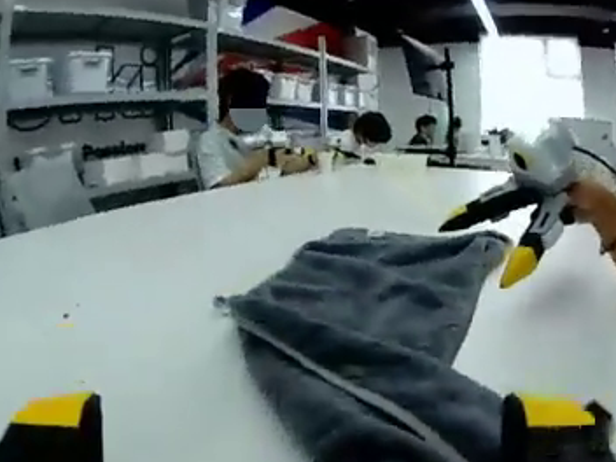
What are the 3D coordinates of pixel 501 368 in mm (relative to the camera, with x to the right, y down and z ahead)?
(157, 112, 256)

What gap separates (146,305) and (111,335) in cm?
7.6

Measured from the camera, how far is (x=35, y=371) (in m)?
0.27

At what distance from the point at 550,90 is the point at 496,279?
18.497 feet

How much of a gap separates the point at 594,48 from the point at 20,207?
6567 millimetres

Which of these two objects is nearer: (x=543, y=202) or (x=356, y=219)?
(x=543, y=202)

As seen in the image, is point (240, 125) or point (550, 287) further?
point (240, 125)

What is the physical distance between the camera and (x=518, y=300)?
36.2 centimetres

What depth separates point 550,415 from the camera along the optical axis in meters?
0.08

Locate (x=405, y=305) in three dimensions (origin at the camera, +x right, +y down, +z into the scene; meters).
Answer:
(0.095, 0.073, 0.348)

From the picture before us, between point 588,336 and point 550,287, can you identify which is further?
point 550,287

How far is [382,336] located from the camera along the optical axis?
0.30 metres

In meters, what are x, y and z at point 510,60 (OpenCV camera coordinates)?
(3.064, -2.617, 4.577)

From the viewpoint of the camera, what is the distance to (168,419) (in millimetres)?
228

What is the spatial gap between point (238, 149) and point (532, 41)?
515.3 cm

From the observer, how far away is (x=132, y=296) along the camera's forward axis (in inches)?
17.55

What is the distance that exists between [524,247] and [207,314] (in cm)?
34.7

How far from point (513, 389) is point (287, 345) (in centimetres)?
18.1

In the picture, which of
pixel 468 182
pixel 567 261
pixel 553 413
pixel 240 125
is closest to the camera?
pixel 553 413

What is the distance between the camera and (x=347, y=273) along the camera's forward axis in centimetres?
43.5

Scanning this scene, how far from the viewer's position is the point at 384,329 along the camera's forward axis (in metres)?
0.31

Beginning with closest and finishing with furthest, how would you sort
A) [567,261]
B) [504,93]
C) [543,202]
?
1. [543,202]
2. [567,261]
3. [504,93]

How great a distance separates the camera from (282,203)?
39.21 inches
